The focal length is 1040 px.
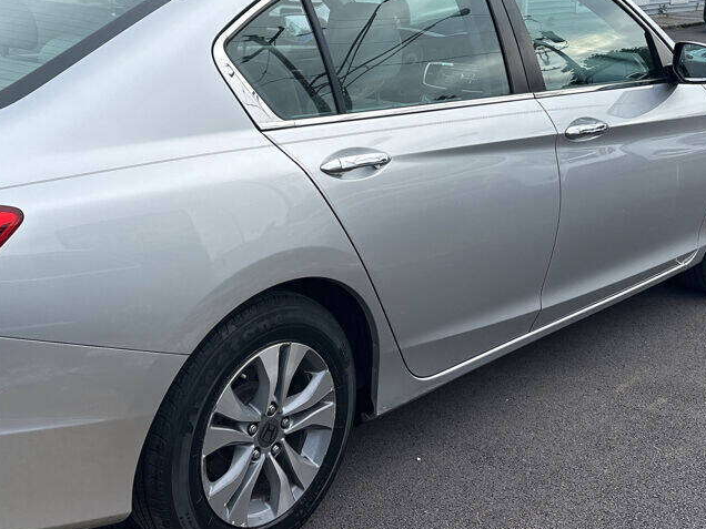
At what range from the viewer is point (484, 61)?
3.29 metres

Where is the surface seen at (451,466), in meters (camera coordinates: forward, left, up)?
(3.32, -0.30, -0.63)

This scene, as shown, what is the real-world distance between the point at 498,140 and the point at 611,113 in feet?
2.29

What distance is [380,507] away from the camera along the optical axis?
306cm

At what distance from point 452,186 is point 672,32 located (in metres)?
18.1

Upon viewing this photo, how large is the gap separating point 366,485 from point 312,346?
2.24ft

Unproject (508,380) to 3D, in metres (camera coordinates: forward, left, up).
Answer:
(3.97, -0.57, -0.43)

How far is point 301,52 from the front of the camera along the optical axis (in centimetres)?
273

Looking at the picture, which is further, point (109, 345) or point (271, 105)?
point (271, 105)

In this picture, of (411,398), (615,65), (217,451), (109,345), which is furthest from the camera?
(615,65)

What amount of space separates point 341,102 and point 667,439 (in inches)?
65.7

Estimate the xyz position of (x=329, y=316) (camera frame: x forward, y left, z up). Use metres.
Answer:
(2.72, 0.06, -0.14)

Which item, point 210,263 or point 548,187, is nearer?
point 210,263

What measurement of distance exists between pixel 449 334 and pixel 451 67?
80 cm

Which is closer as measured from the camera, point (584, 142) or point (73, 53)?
point (73, 53)

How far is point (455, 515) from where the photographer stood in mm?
3037

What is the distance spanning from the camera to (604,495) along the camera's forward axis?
321 cm

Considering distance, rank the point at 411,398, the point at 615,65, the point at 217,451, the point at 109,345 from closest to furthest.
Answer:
the point at 109,345, the point at 217,451, the point at 411,398, the point at 615,65

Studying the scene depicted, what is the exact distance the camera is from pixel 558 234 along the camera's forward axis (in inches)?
137

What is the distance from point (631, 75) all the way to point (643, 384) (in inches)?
44.9

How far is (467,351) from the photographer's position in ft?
10.8

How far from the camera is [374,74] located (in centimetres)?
292

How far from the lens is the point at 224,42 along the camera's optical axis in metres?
2.52
